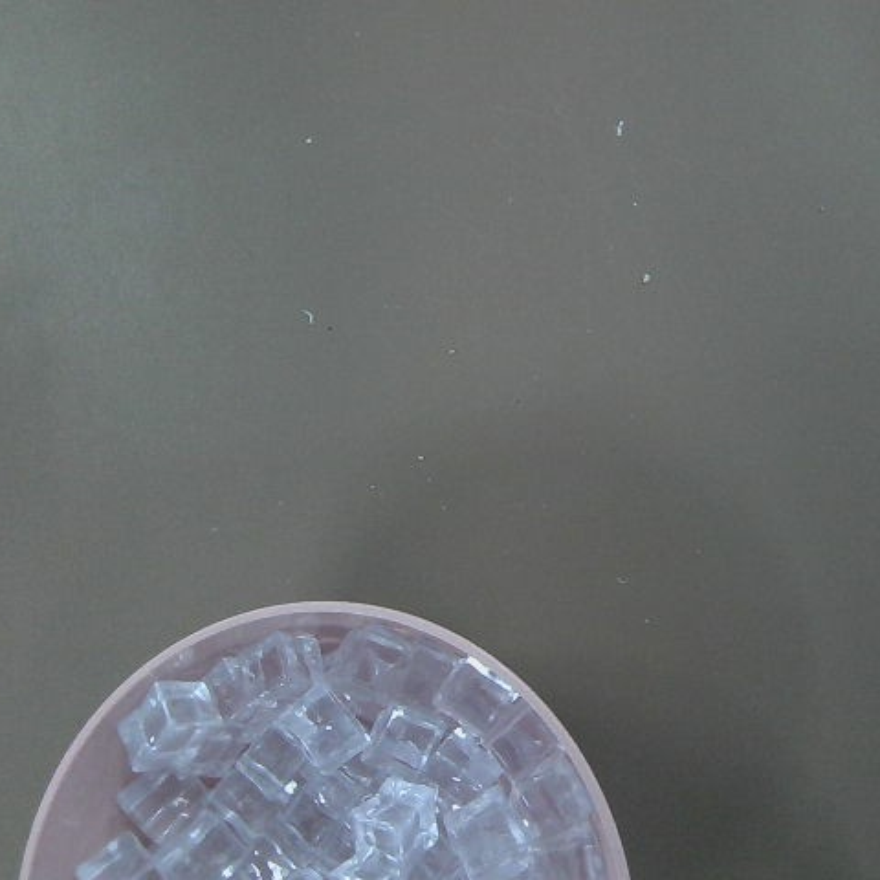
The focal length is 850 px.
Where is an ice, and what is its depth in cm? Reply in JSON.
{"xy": [160, 802], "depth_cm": 30.0}
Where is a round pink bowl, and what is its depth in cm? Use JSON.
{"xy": [77, 816], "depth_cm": 28.6}
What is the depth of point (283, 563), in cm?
37.8
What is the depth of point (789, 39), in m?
0.385
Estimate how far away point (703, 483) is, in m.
0.362
